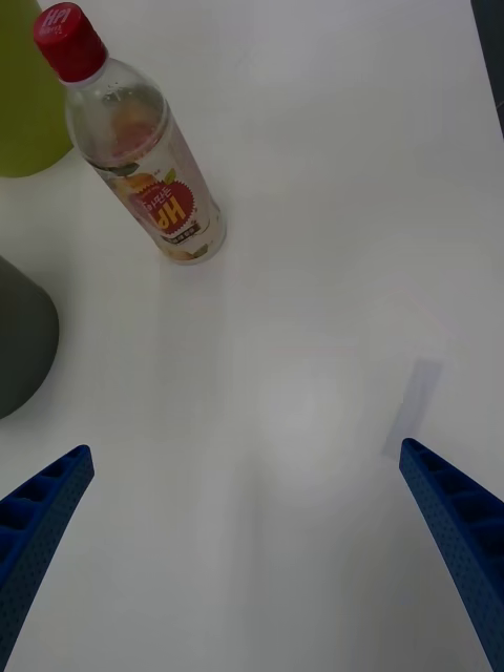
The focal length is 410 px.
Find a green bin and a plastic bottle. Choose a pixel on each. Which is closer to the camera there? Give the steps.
Green bin: at (24, 101), depth ≈ 40.5 cm
Plastic bottle: at (140, 148), depth ≈ 26.3 cm
Comparison: 26.3 < 40.5
Closer: plastic bottle
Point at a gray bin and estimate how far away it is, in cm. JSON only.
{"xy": [22, 336], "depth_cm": 35.2}
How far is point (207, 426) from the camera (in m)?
0.346
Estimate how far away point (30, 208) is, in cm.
46.1
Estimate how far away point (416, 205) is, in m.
0.364
